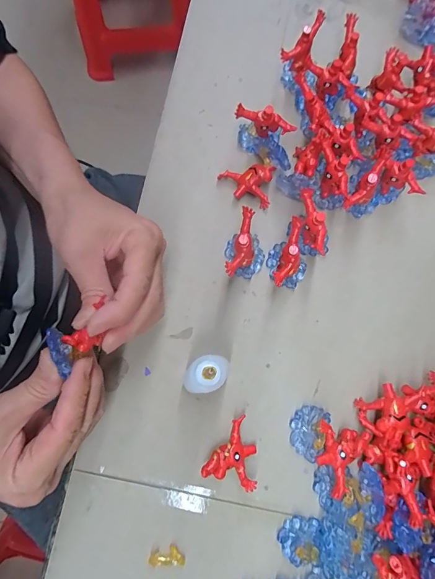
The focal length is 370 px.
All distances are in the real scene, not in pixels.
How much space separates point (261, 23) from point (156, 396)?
36.9 cm

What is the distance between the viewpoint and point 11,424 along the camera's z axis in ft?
0.691

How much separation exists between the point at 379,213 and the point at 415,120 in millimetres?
77

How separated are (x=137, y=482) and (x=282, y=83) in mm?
367

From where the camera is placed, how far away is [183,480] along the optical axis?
0.881 feet

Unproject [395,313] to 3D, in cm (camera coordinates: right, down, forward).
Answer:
(14.8, 2.0, 30.3)

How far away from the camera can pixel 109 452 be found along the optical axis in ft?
0.896

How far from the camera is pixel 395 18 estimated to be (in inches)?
14.12

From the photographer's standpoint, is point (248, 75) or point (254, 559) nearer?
point (254, 559)

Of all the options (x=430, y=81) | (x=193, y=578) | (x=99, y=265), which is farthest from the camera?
(x=430, y=81)

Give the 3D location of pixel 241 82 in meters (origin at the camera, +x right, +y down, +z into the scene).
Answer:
(0.023, -0.196, 0.345)

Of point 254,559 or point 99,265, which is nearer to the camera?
point 99,265

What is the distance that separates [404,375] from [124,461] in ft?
0.740

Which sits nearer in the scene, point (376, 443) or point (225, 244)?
point (376, 443)

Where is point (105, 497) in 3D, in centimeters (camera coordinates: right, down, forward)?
(-8.1, 15.1, 26.6)

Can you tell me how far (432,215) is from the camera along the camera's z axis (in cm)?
32.1

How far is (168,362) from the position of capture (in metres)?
0.289

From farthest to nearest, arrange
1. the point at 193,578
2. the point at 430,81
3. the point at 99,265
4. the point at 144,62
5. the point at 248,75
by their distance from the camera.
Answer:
1. the point at 144,62
2. the point at 248,75
3. the point at 430,81
4. the point at 193,578
5. the point at 99,265

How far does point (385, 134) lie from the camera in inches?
11.42

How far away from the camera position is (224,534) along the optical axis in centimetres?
26.2

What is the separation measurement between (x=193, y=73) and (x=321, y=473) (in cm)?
36.2

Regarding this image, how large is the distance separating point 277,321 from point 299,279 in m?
0.039

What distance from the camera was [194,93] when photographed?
0.340 meters
